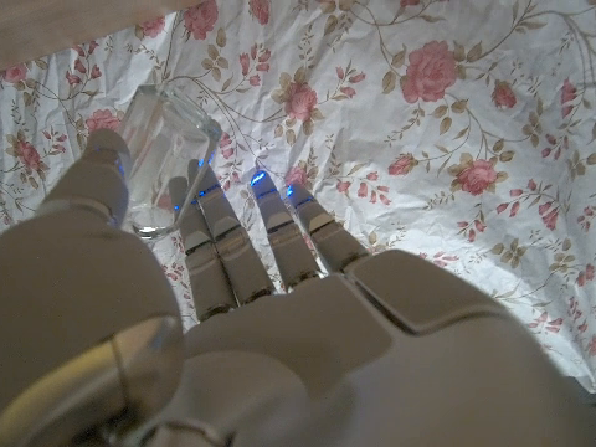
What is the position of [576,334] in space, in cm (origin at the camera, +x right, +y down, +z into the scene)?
(54.1, 20.3, 64.3)

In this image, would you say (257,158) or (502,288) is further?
(502,288)

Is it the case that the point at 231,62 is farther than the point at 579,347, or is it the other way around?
the point at 579,347

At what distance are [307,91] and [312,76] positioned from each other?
0.022 meters

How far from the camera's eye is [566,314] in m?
0.628

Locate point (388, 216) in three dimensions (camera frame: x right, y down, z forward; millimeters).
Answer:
(160, -11, 545)

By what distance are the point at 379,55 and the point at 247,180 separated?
0.288 metres

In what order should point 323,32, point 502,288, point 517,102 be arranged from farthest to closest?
point 502,288
point 517,102
point 323,32

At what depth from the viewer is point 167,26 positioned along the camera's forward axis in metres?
0.442

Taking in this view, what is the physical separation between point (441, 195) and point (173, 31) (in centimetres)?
53.3

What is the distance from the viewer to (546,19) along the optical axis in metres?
0.480

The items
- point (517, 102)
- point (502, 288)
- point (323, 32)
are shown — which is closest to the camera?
point (323, 32)

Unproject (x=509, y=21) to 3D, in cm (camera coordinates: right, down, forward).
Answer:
(30.7, -27.5, 47.5)

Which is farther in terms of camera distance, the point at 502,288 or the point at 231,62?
the point at 502,288

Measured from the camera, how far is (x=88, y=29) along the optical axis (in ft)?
1.260

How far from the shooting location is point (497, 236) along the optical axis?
571mm

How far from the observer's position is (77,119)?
0.484 m

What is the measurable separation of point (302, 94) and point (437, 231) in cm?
33.6

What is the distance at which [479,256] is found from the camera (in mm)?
580

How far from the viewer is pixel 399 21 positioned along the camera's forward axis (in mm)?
458

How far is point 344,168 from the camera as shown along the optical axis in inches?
20.31

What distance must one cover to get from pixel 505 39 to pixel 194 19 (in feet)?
1.580

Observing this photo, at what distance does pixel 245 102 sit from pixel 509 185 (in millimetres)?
475
